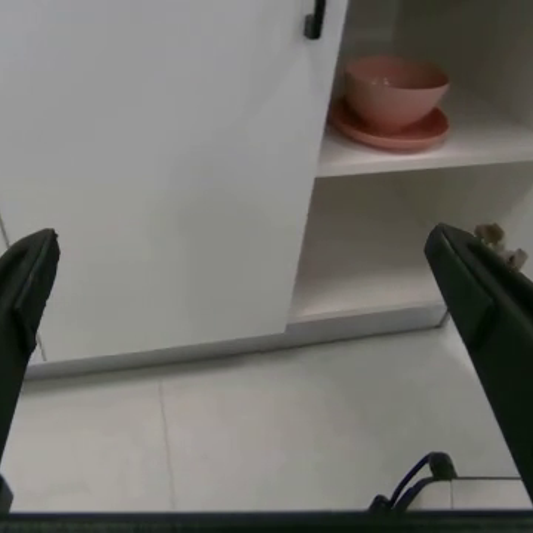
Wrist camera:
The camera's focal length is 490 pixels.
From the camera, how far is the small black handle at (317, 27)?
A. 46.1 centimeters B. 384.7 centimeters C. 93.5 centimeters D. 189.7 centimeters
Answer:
A.
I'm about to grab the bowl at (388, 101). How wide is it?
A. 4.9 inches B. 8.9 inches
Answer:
A.
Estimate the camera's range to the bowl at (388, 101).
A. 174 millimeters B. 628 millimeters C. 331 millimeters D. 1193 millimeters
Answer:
B.
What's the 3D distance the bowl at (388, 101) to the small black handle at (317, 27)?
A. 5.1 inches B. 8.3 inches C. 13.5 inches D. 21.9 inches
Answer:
B.
